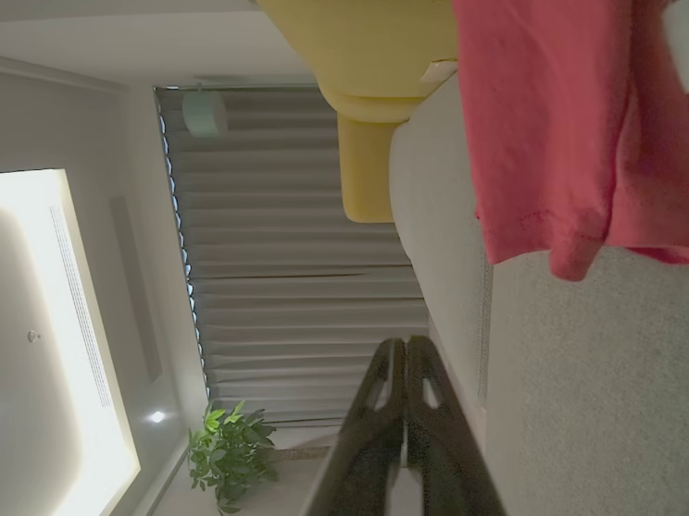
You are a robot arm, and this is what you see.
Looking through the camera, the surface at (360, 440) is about 0.07 metres away.
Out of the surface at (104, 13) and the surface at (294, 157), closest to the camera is the surface at (104, 13).
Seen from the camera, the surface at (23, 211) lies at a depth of 2.82 metres.
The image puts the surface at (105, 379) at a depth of 3.39 metres.
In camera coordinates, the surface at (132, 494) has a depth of 3.57 metres.
